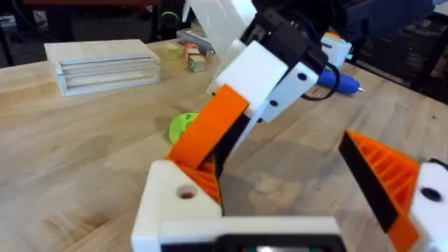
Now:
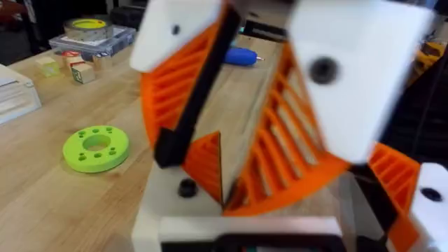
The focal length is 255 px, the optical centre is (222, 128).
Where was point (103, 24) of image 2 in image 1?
hidden
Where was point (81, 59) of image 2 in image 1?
[197, 52]
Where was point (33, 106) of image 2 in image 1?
[154, 80]
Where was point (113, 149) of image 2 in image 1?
hidden
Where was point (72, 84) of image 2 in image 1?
[185, 70]
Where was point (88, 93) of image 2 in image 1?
[196, 81]
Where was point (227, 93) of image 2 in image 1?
[318, 114]
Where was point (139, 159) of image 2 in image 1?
hidden
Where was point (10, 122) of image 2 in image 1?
[136, 87]
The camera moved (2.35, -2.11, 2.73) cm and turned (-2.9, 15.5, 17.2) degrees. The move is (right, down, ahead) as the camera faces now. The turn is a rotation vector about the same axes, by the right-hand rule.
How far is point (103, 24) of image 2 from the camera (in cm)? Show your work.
Match in image 1: hidden, so can't triangulate
Depth by eye: about 67.4 cm
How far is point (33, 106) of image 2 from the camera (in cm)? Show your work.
Match in image 1: (154, 80)
Lens distortion: small
With the camera's turn undone = (154, 80) rotated by (2.9, -15.5, -17.2) degrees = (57, 96)
Disparity in x = 57 - 33 = 24 px
Pixels from centre = 57 - 222 = -165 px
Depth = (focal length * move right - pixels from centre * move ahead) / disparity = (255 * 2.35 - (-165) * 2.73) / 24 = (599.25 - (-450.45)) / 24 = 1049.7 / 24 = 43.7 cm
